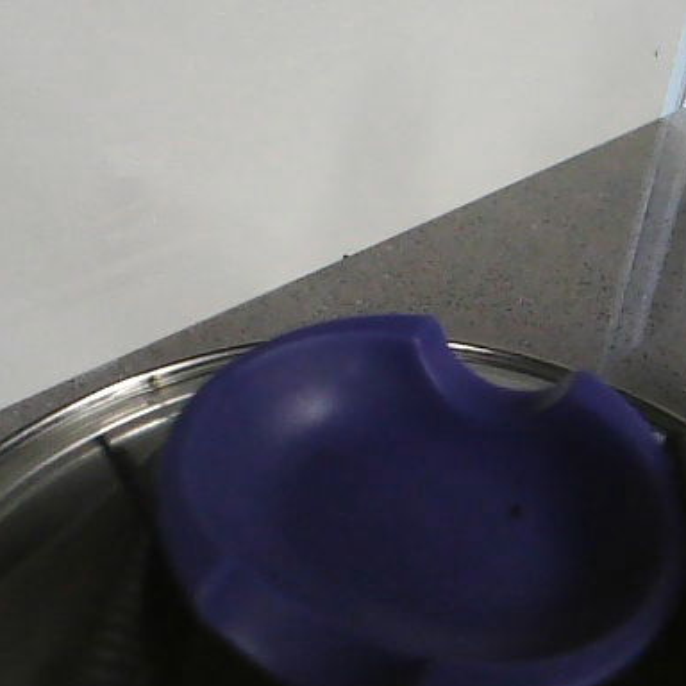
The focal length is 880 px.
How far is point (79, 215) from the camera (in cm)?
39.5
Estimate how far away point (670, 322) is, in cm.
52.2
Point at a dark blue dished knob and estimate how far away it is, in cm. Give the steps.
Location: (415, 535)
Endpoints: (159, 514), (679, 514)
Size in the image = 679 − 159 = 520 px
Real size ≈ 5.2 cm
Distance = focal length × real size / size in the image = 880 × 5.2 / 520 = 8.8 cm
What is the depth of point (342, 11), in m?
0.451
